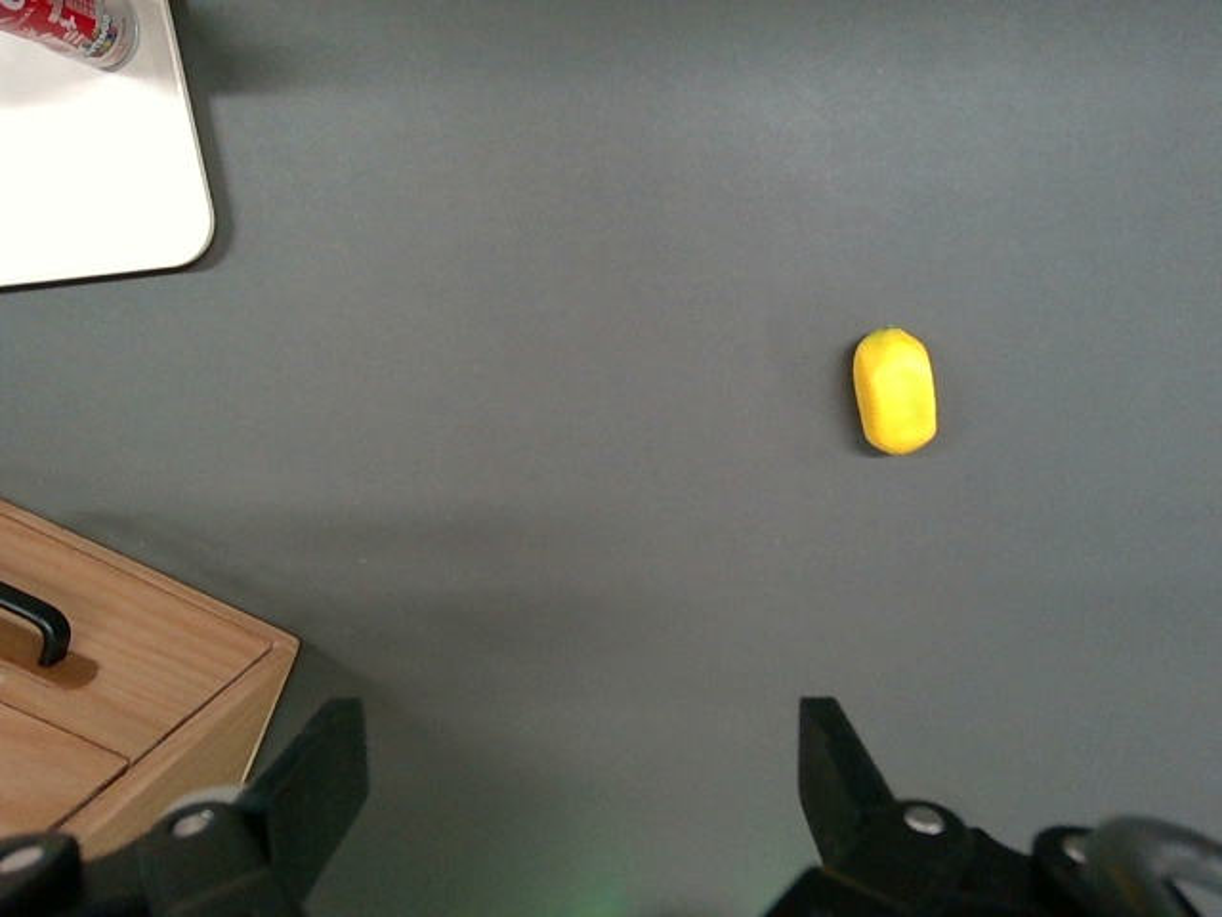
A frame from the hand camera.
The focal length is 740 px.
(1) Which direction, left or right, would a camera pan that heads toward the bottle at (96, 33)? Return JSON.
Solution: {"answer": "left"}
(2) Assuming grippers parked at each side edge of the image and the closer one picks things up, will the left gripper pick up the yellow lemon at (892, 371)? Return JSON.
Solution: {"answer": "no"}
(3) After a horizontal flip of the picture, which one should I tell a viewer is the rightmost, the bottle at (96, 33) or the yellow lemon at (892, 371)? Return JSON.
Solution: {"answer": "the bottle"}
